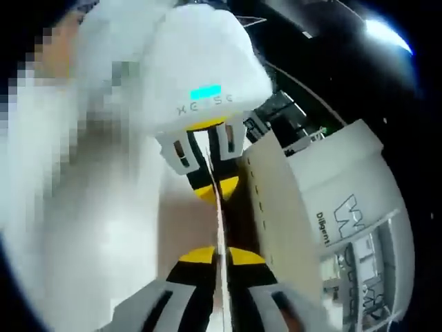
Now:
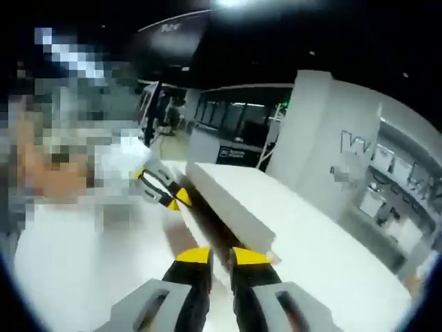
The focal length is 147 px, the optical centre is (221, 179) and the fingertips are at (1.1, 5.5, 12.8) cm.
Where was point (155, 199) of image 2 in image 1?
[185, 168]
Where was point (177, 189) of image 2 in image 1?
[229, 174]
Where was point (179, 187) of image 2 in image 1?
[233, 174]
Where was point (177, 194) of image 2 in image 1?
[221, 180]
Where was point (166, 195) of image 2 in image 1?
[204, 170]
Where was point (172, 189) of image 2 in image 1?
[220, 169]
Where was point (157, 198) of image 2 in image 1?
[190, 169]
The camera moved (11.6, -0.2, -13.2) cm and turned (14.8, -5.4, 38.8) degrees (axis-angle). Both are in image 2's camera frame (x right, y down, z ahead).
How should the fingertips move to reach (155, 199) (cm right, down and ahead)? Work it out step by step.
Same point in image 1: (185, 168)
Lens distortion: too large to triangulate
Depth ~ 25.5 cm
Right of the camera ~ -12.6 cm
Down from the camera ~ 3.8 cm
Offset = (right, down, depth) - fingertips = (-12.6, 3.8, 25.5) - (1.1, 5.5, 12.8) = (-13.7, -1.7, 12.7) cm
If I closed now, would that point be between the fingertips? no
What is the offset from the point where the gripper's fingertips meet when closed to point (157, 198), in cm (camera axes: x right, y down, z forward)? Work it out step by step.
Same point in image 1: (190, 169)
Lens distortion: too large to triangulate
Depth ~ 25.8 cm
Right of the camera ~ -12.1 cm
Down from the camera ~ 3.6 cm
Offset = (right, down, depth) - fingertips = (-12.1, 3.6, 25.8) - (1.1, 5.5, 12.8) = (-13.2, -1.9, 13.0) cm
If I closed now, would that point be between the fingertips? no
